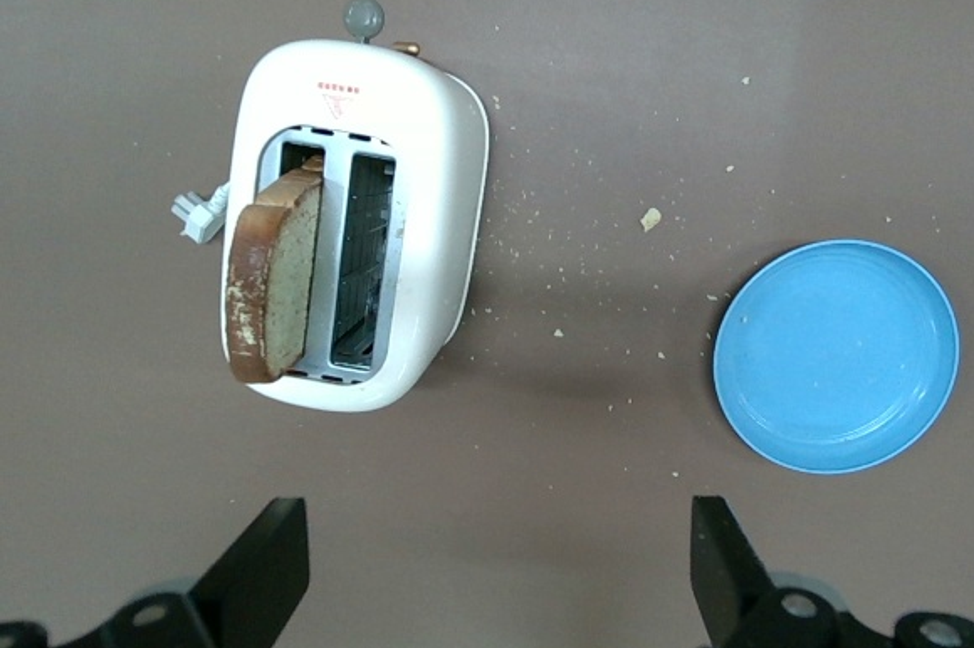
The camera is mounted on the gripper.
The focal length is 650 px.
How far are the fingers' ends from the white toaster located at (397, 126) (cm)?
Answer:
Approx. 25.4 cm
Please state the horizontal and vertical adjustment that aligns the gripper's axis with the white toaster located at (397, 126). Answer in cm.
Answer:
Left 7.2 cm, up 12.1 cm
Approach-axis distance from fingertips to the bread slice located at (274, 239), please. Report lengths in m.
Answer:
Approx. 0.156 m
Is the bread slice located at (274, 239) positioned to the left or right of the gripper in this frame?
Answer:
Left
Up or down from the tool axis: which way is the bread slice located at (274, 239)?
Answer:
Up
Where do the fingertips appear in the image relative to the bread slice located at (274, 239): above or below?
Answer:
Below
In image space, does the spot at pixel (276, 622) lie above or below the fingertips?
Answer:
Below
